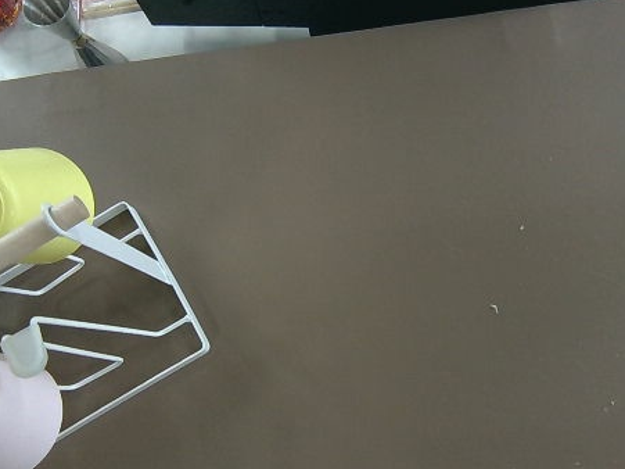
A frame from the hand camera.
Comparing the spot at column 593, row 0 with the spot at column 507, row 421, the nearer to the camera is the spot at column 507, row 421.
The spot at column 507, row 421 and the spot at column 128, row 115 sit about 371 mm from each other.
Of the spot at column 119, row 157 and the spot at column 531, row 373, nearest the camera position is the spot at column 531, row 373.
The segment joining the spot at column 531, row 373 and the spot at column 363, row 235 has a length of 155 mm.
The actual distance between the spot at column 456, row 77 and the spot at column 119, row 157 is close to 273 mm.
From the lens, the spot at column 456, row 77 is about 505 mm away.
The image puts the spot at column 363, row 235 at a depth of 483 mm.
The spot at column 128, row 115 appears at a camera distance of 525 mm.
